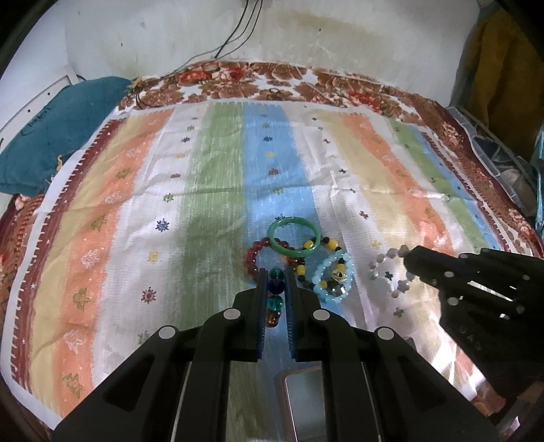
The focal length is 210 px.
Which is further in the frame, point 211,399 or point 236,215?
point 236,215

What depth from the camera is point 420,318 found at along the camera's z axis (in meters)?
0.226

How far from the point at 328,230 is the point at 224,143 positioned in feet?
0.947

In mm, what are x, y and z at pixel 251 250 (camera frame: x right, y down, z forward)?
(-33, 35, 284)

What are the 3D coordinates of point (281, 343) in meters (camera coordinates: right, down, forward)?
(0.006, 0.135, 0.210)

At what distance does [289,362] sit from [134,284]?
218mm

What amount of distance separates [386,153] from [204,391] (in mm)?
613

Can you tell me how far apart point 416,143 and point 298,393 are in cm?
78.0

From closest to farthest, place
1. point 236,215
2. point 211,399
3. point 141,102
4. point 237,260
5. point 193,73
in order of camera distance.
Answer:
point 211,399 < point 237,260 < point 236,215 < point 141,102 < point 193,73

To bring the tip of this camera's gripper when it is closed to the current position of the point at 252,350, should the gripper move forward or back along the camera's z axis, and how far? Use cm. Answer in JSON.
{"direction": "back", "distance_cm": 7.0}

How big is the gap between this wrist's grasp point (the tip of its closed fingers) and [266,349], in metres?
0.128

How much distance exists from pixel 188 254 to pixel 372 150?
1.626ft

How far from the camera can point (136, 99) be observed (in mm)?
547

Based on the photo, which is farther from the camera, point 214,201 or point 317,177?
point 317,177

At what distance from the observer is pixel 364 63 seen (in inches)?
27.26

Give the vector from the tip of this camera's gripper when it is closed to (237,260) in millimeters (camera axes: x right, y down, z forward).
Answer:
(-51, 13, 140)

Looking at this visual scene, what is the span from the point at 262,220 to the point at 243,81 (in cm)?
65.0

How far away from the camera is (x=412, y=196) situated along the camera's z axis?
0.392m

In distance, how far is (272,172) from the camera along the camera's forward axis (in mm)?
381

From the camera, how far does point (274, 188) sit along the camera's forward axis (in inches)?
13.93

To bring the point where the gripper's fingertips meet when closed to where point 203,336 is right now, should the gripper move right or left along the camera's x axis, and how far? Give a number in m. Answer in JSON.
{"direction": "left", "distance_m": 0.024}

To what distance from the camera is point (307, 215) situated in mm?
329

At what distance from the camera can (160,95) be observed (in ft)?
1.860

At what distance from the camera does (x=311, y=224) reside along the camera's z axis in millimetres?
312

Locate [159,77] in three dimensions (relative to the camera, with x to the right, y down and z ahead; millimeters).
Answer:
(-495, -629, 620)

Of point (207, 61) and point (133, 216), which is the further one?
point (207, 61)

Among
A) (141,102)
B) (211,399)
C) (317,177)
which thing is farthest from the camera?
(141,102)
